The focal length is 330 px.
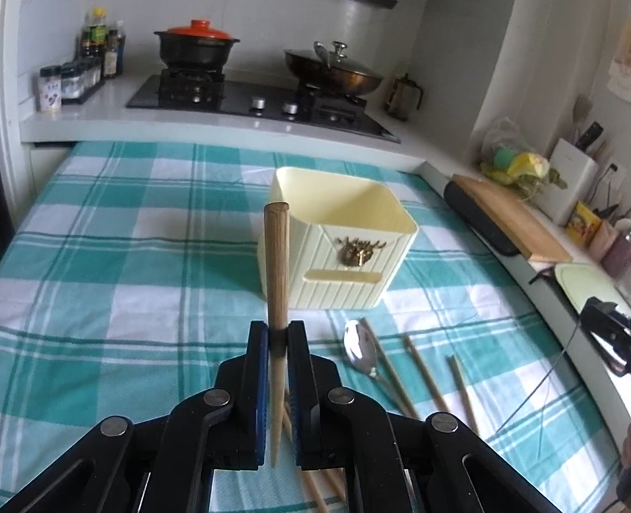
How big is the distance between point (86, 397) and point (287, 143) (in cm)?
65.0

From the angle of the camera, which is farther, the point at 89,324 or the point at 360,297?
the point at 360,297

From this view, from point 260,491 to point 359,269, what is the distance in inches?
10.08

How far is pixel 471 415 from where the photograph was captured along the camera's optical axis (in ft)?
1.121

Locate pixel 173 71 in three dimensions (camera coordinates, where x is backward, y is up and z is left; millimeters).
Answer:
(-770, 520, 384)

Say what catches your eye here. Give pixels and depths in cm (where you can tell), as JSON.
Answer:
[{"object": "cream ribbed utensil box", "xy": [339, 247], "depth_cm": 35.3}, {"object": "wooden chopstick", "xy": [277, 261]}]

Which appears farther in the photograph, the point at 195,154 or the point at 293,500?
the point at 195,154

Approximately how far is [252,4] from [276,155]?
71.8 cm

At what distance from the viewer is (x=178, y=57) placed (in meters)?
0.732

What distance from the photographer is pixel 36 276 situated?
0.303 meters

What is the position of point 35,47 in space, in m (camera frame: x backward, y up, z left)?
(-0.448, 0.488, 0.629)

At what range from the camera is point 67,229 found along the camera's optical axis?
1.250 feet

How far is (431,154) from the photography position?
3.094 feet

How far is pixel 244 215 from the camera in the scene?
1.729 feet

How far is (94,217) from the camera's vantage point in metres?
0.418

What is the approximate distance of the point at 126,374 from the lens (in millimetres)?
269

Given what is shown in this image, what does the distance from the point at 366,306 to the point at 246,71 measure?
41.57 inches

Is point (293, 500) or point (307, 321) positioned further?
point (307, 321)
